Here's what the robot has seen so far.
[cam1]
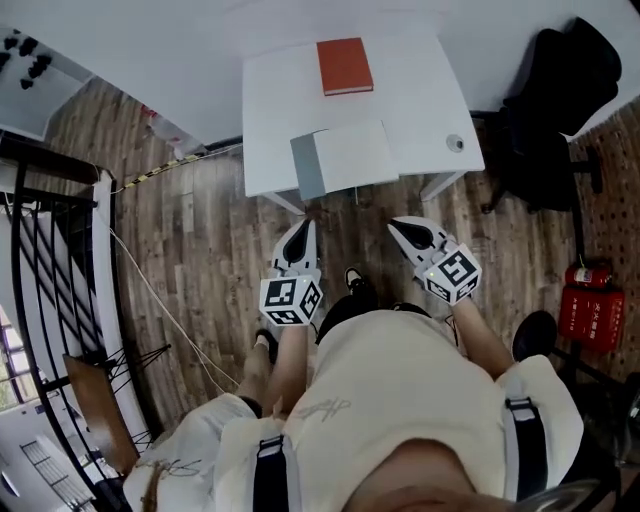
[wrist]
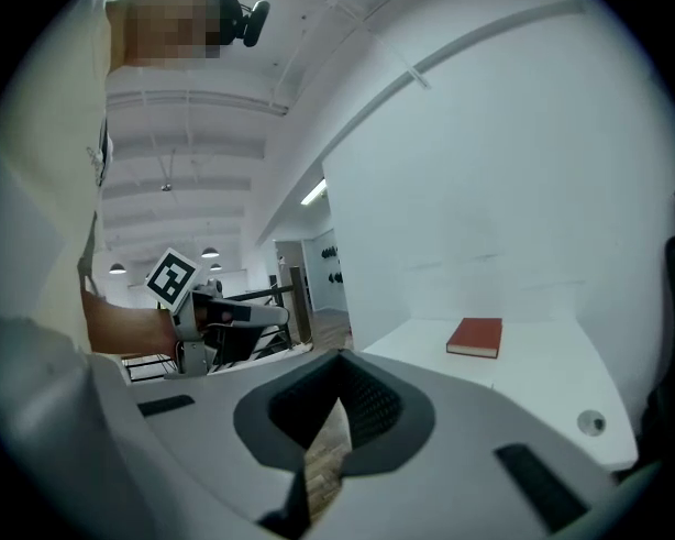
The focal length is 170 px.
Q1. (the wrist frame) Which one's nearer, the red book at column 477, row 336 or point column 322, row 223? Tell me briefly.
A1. Should be the red book at column 477, row 336.

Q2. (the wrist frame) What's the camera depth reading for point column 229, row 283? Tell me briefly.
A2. Roughly 5.09 metres.

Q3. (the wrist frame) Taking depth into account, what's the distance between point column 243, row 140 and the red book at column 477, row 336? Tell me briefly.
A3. Somewhere around 3.69 metres.

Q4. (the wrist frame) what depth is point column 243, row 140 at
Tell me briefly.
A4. About 2.21 metres.

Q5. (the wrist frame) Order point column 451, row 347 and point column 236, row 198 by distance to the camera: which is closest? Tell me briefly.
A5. Point column 451, row 347, I think.

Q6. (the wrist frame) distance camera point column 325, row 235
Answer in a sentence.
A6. It's about 4.69 metres away.

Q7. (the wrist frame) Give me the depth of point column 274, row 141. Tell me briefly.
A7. Looks like 2.12 metres.

